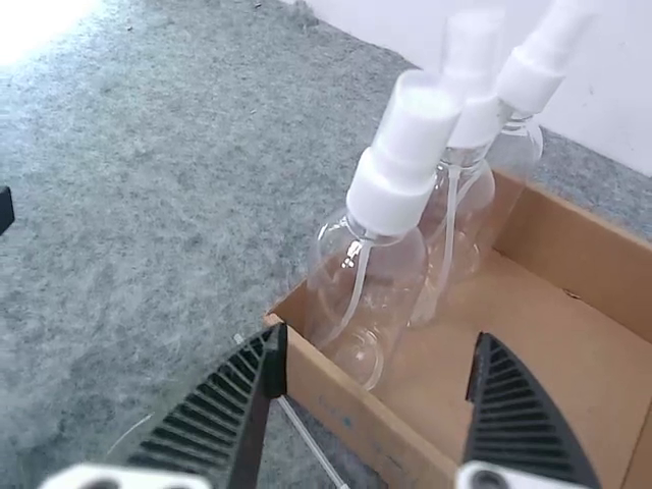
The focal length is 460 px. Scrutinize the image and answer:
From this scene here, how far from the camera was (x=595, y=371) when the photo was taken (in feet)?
0.929

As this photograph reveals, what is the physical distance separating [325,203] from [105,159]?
0.577 feet

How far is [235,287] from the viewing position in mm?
284

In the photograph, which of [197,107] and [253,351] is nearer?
[253,351]

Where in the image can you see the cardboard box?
(346, 406)

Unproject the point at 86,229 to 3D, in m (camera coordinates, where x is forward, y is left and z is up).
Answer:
(0.310, 0.167, 0.011)

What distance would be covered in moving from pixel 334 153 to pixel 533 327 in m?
0.201

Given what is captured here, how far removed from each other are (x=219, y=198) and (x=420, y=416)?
206 mm

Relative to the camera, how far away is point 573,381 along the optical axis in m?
0.278

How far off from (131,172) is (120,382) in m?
0.175

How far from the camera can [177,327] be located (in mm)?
264

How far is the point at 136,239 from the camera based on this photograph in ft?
1.009

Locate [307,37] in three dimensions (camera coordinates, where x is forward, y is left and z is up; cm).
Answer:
(49.2, 3.0, 22.2)

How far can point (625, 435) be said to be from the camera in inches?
10.20

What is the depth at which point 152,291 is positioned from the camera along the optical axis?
10.93 inches

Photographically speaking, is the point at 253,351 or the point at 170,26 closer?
the point at 253,351

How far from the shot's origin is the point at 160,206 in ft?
1.092

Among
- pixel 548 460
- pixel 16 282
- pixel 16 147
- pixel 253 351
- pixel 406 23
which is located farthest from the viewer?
pixel 406 23
